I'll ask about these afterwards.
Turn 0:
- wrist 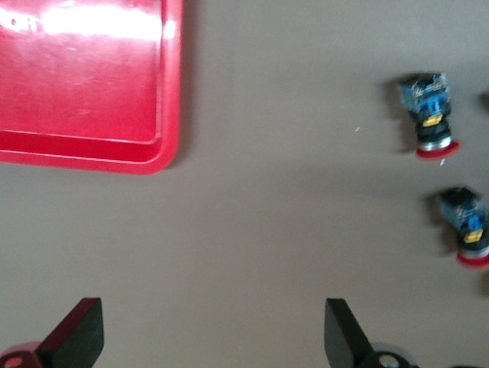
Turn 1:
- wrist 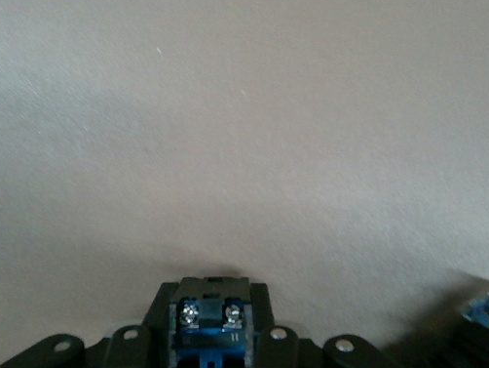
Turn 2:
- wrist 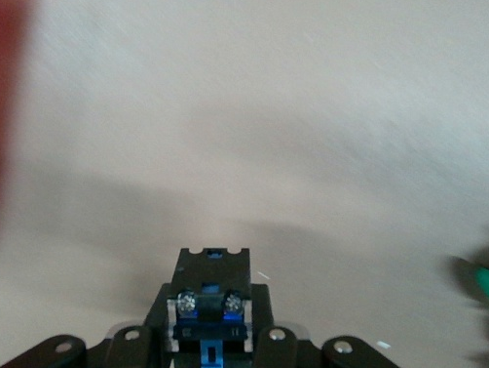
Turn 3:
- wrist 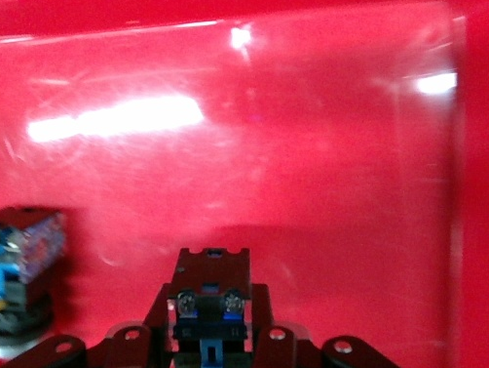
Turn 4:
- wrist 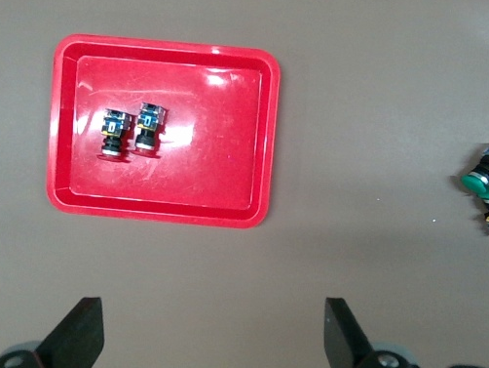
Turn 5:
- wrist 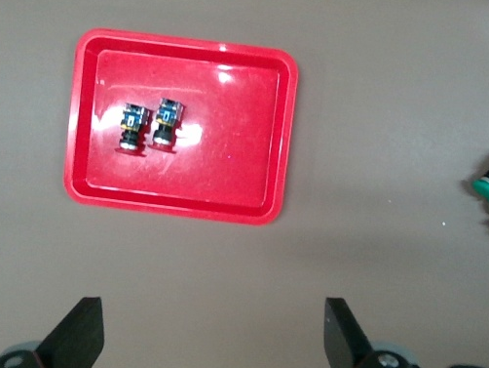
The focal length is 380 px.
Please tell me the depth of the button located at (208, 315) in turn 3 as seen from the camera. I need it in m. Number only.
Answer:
0.124
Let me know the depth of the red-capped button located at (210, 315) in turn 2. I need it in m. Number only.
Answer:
0.122
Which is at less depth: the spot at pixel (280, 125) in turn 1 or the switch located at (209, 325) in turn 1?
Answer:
switch located at (209, 325) in turn 1
